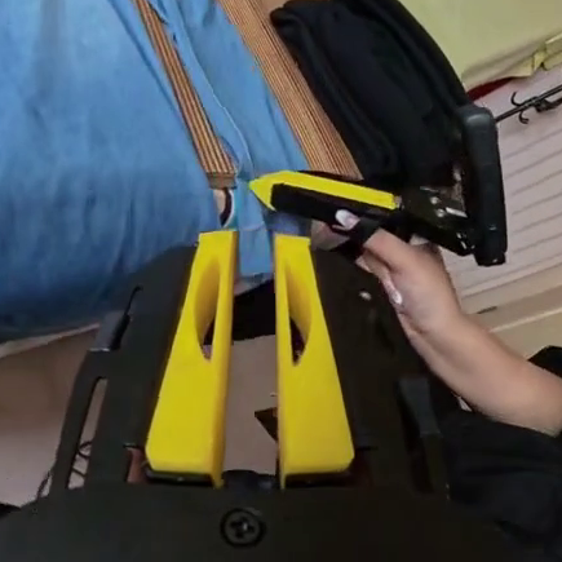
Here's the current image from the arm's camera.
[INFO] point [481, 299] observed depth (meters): 2.433
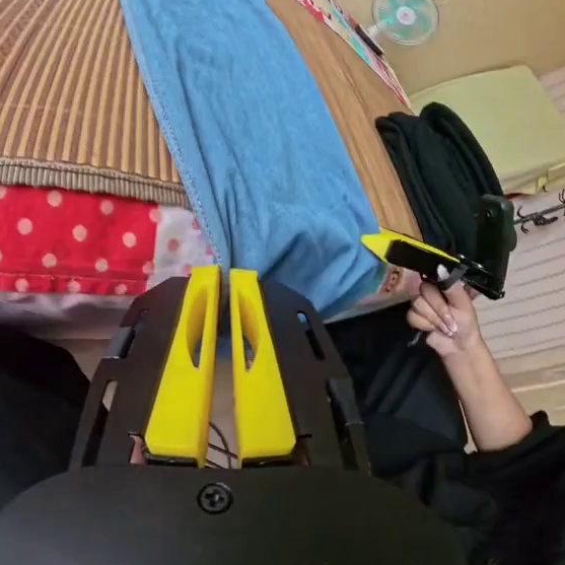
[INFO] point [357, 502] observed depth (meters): 0.049
